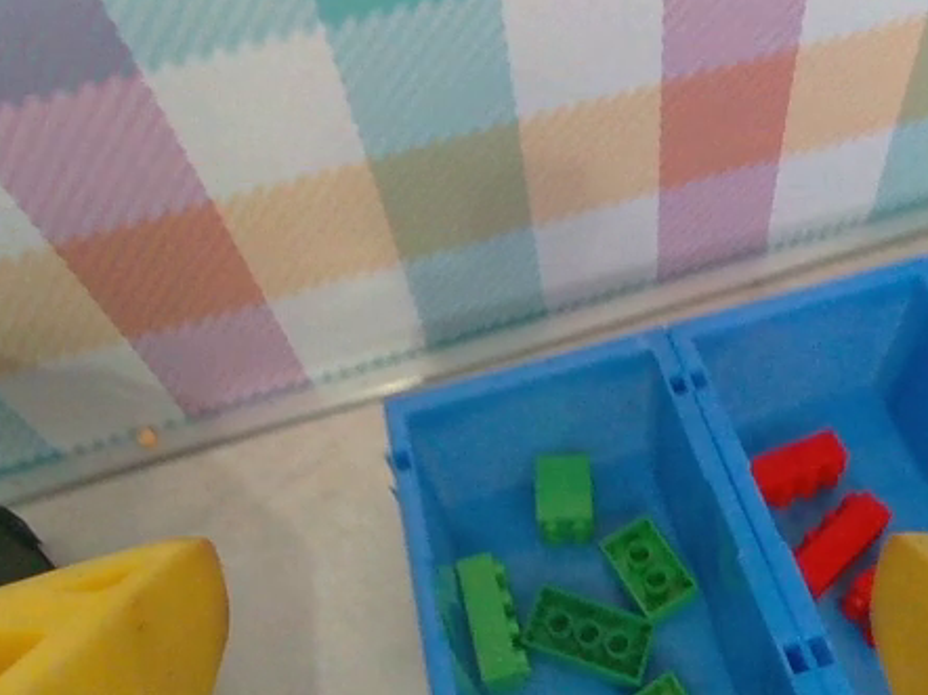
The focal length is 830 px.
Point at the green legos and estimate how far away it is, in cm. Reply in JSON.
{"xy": [595, 624], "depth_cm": 42.8}
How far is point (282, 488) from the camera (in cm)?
51.9
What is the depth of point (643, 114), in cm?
49.6
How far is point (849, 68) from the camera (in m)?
0.517
